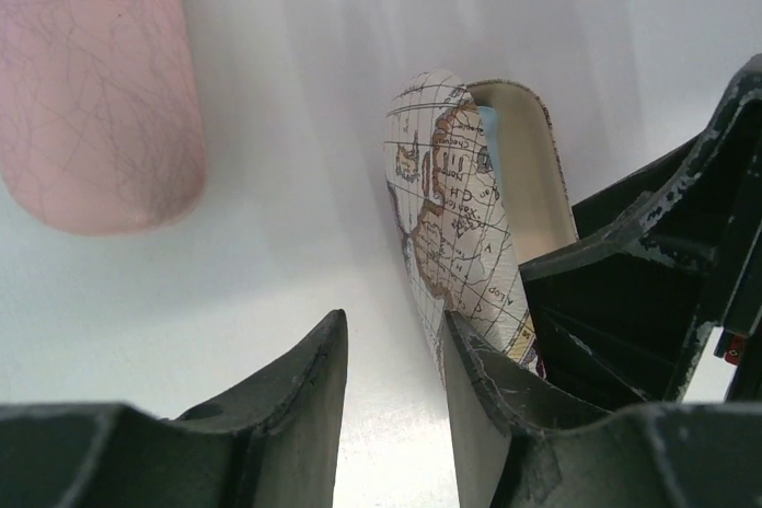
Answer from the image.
claw tip to the pink case @ (85, 110) distance - 115 millimeters
